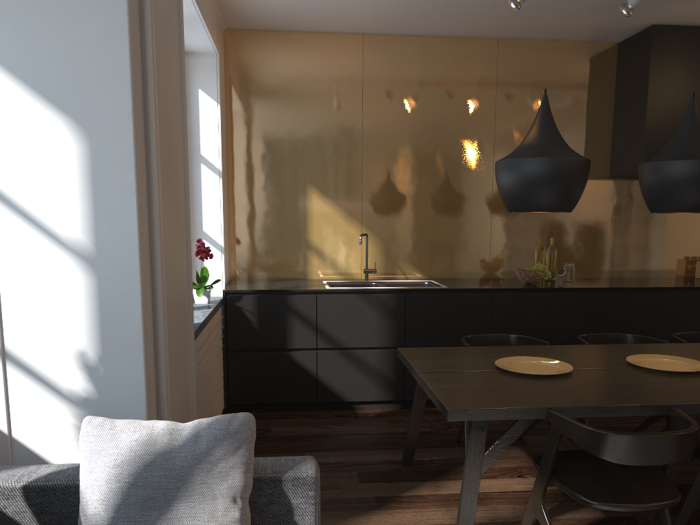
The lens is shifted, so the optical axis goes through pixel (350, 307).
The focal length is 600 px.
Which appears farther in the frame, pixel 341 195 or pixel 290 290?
pixel 341 195

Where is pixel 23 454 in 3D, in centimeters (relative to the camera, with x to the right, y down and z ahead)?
(-110, 50, 205)

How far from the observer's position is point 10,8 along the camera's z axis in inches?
72.5

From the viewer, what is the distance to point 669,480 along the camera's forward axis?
2.30 meters

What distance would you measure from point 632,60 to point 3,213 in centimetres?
456

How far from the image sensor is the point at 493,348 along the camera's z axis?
3.31 metres

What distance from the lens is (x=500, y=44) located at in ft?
15.7

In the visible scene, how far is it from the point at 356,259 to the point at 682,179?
8.78ft

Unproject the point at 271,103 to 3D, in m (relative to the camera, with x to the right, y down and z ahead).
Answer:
(-0.61, -1.58, 4.67)

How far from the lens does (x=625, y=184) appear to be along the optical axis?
5.04 meters

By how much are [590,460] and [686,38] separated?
3575mm

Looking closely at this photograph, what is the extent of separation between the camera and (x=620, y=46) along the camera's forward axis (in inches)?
190

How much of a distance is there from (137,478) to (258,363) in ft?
8.85

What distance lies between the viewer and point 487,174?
4911 mm

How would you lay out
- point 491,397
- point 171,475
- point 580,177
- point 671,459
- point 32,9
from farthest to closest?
point 580,177 → point 491,397 → point 671,459 → point 32,9 → point 171,475

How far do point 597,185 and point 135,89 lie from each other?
4.12m

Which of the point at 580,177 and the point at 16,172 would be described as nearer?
the point at 16,172

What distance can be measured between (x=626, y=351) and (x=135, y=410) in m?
2.53

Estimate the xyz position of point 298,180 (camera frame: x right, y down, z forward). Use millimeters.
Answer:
(-408, -1010, 4775)

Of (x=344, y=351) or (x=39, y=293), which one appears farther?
(x=344, y=351)

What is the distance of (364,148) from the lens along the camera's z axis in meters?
4.79

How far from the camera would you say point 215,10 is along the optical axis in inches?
161

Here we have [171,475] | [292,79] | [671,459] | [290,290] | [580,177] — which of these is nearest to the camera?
[171,475]
